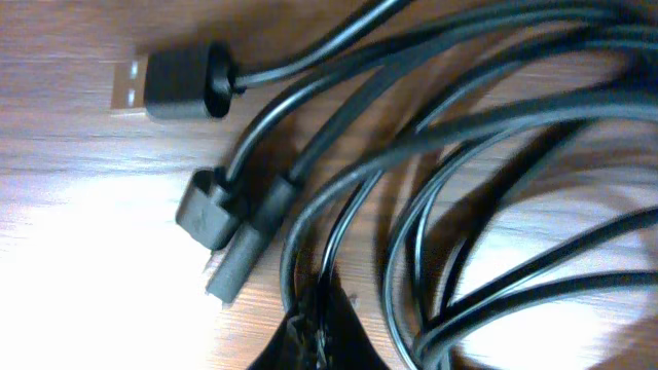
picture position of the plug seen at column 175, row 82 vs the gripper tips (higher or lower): Higher.
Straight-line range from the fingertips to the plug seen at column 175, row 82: 0.069m.
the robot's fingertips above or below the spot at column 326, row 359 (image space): Above.
